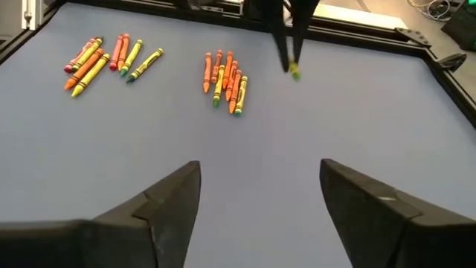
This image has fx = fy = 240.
Does the orange crayon @ x=82, y=71 show up to the left of the hand in the frame? Yes or no?
yes
Which horizontal side of the robot's hand does the yellow-green crayon @ x=103, y=60 occupy in the photo?
left
Quick check: if the gripper pushes 10 centimeters straight ahead, do the fingertips go beyond the yellow-green crayon @ x=103, y=60? Yes or no?
no
